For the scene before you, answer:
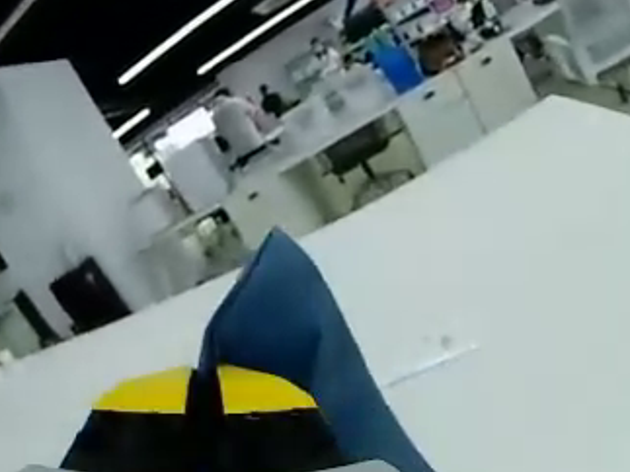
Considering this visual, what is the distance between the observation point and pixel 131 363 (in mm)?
874

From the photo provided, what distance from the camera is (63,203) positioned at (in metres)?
2.54

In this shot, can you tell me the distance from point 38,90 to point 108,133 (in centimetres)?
77.7

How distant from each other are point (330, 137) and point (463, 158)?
1456mm

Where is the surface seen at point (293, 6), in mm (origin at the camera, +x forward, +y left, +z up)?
(6049, 184, 3716)

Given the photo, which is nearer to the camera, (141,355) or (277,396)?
(277,396)

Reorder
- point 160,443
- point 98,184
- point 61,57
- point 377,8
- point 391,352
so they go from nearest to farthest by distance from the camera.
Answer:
point 160,443, point 391,352, point 98,184, point 61,57, point 377,8

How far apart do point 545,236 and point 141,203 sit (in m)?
2.53

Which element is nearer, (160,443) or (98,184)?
(160,443)

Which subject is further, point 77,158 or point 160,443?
point 77,158

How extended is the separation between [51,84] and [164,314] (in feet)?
9.36

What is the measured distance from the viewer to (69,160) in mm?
2692

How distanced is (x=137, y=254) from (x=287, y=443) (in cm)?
319.9

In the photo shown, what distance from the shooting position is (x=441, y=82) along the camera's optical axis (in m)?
2.06

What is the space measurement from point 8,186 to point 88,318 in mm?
1245

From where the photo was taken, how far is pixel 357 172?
11.530 feet

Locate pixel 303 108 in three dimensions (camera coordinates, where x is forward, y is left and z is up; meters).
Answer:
(2.283, 0.051, 0.722)

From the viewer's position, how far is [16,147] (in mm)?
2403

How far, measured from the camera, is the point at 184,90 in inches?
250.45

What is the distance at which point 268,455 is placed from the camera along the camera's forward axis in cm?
7.8

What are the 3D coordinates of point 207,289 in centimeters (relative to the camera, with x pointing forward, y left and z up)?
(110.5, 29.0, -15.0)

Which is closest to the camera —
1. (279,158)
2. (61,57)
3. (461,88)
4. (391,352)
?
(391,352)

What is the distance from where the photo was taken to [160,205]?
2607mm
